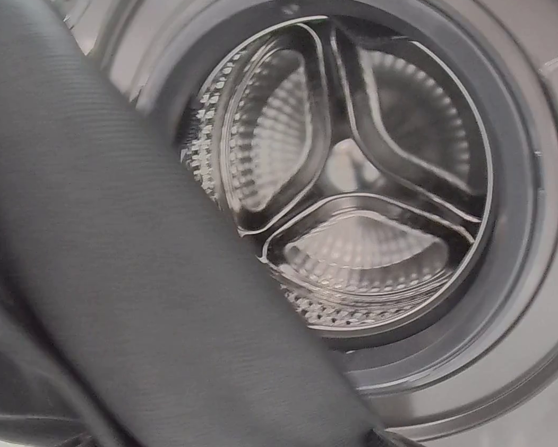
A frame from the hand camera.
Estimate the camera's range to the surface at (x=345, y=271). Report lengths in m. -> 0.501 m
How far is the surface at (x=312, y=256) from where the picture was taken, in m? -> 0.528 m
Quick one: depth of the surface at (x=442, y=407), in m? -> 0.181 m
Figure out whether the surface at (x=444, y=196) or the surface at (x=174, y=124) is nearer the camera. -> the surface at (x=174, y=124)
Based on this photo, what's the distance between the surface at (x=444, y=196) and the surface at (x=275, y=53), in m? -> 0.349 m
